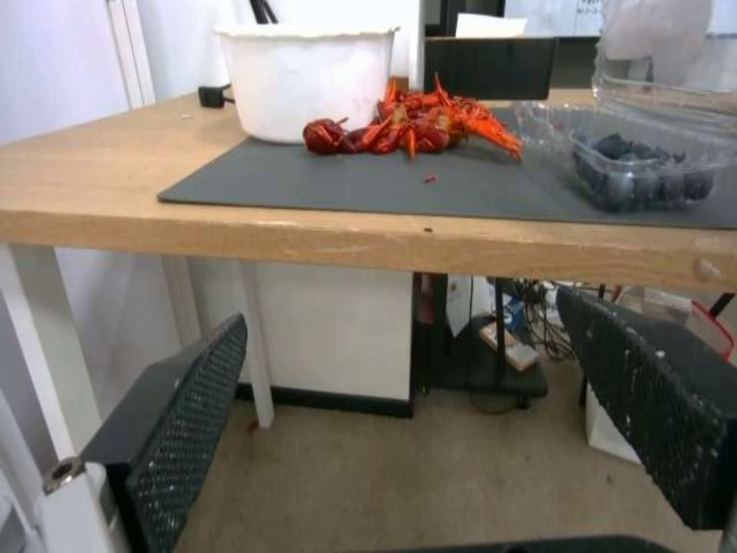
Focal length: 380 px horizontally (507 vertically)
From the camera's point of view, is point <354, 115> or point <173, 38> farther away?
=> point <173, 38>
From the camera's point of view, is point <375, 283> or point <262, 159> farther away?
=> point <375, 283>
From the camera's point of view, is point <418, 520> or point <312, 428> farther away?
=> point <312, 428>
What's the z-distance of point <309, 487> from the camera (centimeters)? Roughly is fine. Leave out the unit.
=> 101
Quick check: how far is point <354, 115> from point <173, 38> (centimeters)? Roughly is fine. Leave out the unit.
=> 71
